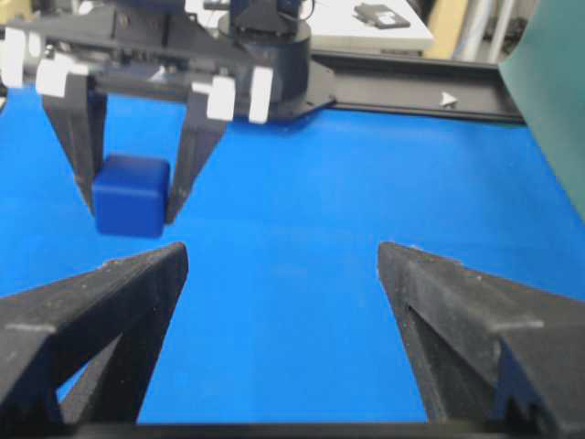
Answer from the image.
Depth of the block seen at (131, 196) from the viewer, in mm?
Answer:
Close to 314 mm.
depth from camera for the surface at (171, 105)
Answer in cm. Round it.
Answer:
Looks like 74 cm.
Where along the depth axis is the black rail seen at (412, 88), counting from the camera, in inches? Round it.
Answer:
34 in.
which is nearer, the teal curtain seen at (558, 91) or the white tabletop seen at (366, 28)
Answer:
The teal curtain is closest.
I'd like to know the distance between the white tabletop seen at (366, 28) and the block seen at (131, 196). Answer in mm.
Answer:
Somewhere around 940 mm.
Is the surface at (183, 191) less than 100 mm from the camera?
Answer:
no
